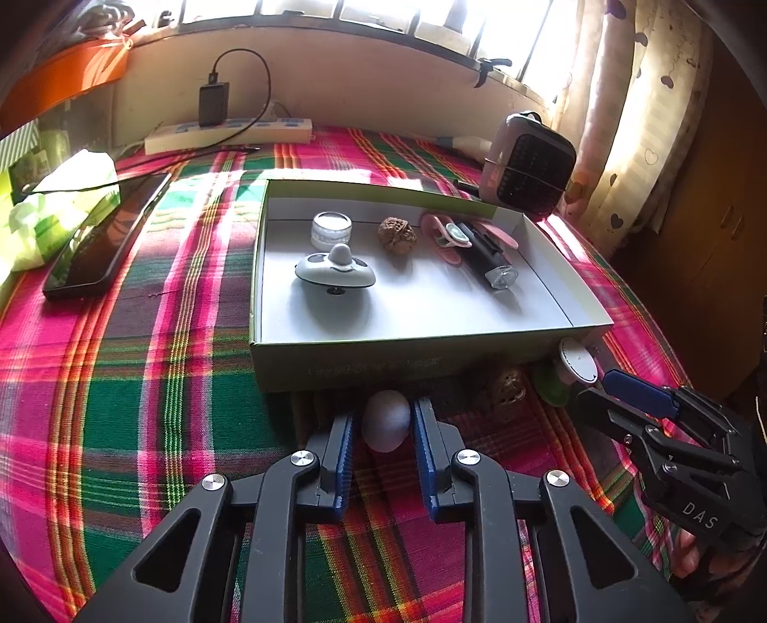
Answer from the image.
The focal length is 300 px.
**Question:** Should a gripper that must stay clear of the black torch avoid moving right from the grey gadget, as seen by the camera?
**Answer:** yes

**Question:** Which way would a fan aimed from the grey gadget at the black torch push the air, left or right as seen by the camera?
**Answer:** right

